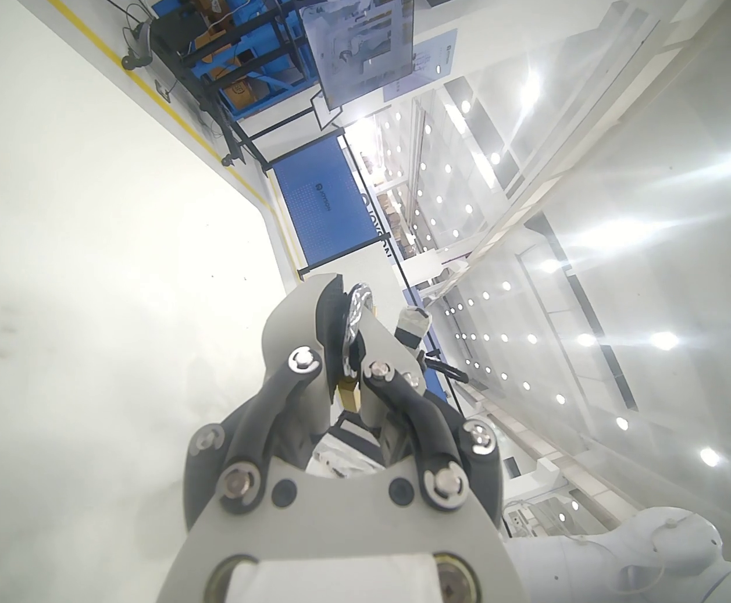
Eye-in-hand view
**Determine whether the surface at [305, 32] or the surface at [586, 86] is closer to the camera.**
surface at [305, 32]

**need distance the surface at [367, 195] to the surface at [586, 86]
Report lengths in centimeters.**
386

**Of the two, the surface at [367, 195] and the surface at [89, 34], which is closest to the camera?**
surface at [89, 34]

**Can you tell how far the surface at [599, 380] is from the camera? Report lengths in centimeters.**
544

